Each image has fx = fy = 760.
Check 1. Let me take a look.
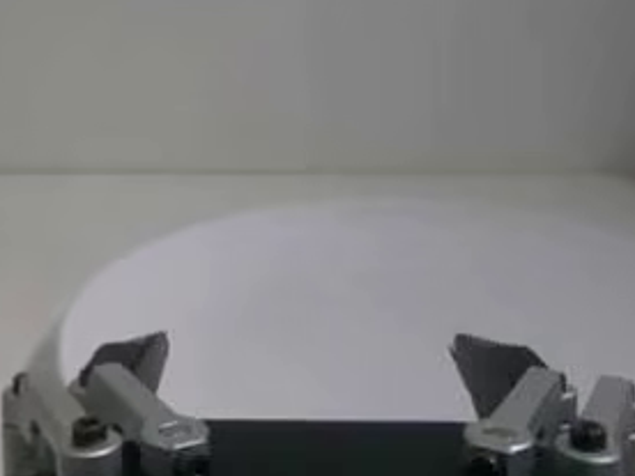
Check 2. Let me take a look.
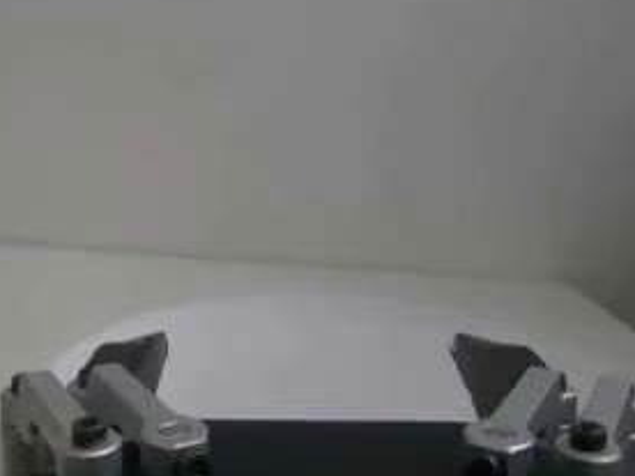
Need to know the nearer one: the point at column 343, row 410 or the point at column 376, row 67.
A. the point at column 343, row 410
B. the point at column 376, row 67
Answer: A. the point at column 343, row 410
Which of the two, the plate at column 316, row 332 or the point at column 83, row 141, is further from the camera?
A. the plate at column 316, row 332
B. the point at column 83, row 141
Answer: B. the point at column 83, row 141
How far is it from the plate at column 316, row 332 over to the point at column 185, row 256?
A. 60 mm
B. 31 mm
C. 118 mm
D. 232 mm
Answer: D. 232 mm
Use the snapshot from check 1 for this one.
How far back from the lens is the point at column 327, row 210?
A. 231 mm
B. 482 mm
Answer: B. 482 mm
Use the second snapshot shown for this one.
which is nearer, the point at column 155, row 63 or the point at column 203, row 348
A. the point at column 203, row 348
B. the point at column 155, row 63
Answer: A. the point at column 203, row 348
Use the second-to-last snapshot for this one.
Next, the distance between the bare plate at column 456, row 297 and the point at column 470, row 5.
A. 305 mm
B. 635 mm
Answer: A. 305 mm
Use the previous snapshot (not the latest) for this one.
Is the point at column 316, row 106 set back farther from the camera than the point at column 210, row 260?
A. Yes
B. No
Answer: A. Yes
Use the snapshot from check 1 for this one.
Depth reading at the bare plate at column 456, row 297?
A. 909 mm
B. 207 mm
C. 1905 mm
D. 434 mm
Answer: D. 434 mm
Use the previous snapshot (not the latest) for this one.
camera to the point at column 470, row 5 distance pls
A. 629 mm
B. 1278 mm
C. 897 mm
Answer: A. 629 mm
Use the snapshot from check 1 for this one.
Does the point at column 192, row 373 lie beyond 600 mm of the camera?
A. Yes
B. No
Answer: B. No
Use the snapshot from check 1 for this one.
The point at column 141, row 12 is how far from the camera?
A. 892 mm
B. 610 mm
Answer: B. 610 mm
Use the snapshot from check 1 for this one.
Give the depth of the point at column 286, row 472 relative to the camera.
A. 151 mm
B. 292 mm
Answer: A. 151 mm
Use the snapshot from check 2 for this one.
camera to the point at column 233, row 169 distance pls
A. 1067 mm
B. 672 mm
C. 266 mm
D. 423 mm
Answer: B. 672 mm
